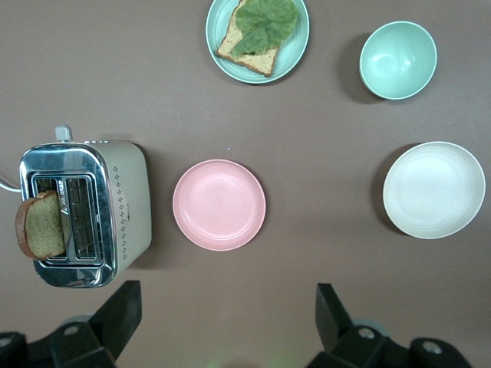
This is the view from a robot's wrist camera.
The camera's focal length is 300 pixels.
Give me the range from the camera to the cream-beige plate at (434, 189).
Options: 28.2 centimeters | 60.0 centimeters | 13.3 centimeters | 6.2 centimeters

60.0 centimeters

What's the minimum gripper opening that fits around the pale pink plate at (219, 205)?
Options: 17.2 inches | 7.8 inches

7.8 inches

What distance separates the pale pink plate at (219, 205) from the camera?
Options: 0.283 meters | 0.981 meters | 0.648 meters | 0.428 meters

0.648 meters

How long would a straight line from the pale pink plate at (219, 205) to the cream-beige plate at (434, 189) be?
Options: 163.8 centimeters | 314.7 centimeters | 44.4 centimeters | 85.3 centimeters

44.4 centimeters

